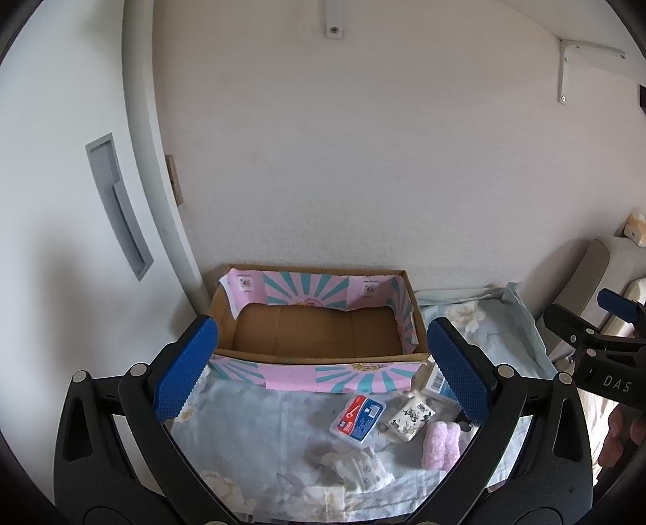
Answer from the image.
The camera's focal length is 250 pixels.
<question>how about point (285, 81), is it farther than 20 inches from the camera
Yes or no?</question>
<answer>No.</answer>
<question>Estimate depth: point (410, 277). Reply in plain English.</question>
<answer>About 18.2 inches.</answer>
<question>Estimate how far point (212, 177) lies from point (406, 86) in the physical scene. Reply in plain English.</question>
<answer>They're about 12.2 inches apart.</answer>
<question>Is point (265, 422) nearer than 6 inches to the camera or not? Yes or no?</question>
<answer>No.</answer>
